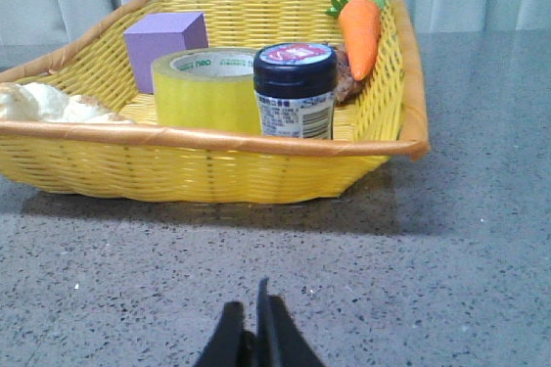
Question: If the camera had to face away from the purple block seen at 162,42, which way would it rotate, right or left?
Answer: right

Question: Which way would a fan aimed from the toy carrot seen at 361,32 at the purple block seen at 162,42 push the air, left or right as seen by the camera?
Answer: left

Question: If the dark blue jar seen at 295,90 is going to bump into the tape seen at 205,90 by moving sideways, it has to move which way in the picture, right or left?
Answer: left

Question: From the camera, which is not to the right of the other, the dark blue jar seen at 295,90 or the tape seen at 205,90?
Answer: the tape

